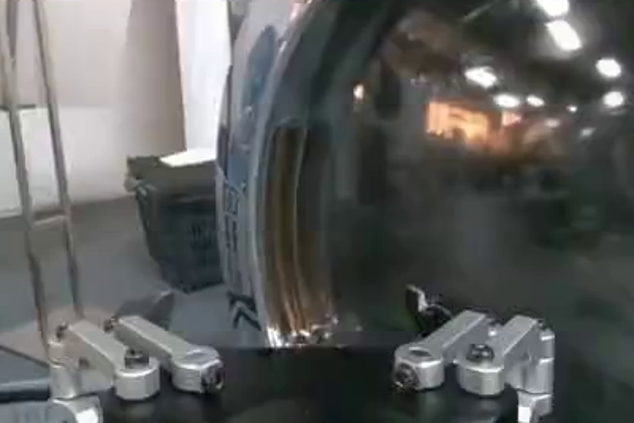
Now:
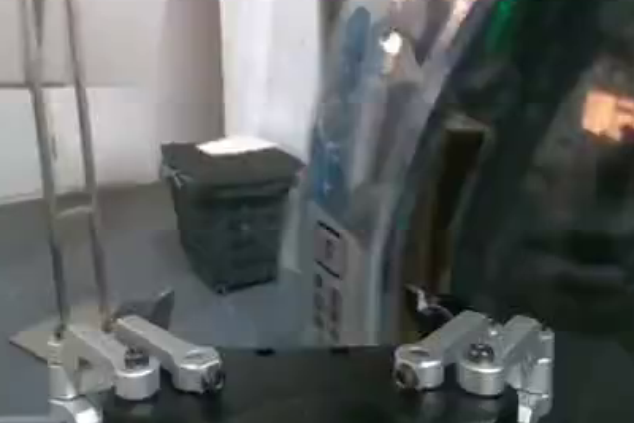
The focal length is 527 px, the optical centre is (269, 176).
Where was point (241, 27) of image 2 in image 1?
[198, 49]
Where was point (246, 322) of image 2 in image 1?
[210, 315]
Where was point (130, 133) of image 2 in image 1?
[98, 150]
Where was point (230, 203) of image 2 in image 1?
[192, 208]
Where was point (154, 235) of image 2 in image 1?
[123, 244]
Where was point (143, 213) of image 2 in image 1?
[112, 225]
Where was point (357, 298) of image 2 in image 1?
[241, 229]
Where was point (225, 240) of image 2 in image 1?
[189, 242]
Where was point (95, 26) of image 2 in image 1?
[64, 52]
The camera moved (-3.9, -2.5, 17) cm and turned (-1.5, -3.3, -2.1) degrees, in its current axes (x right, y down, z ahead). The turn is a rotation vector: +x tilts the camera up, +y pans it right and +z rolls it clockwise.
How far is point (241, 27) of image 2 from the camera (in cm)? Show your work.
Match in image 1: (198, 49)
Lens distortion: small
Corrected for the turn = (198, 49) rotated by (1.5, 3.3, 2.1) degrees = (233, 33)
Parallax in x = 233 - 241 = -8 px, too small to triangulate
Estimated depth ~ 190.3 cm
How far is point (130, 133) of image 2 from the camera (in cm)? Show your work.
Match in image 1: (98, 150)
Lens distortion: small
Corrected for the turn = (98, 150) rotated by (1.5, 3.3, 2.1) degrees = (132, 131)
Parallax in x = 132 - 130 = 2 px, too small to triangulate
Estimated depth ~ 308.9 cm
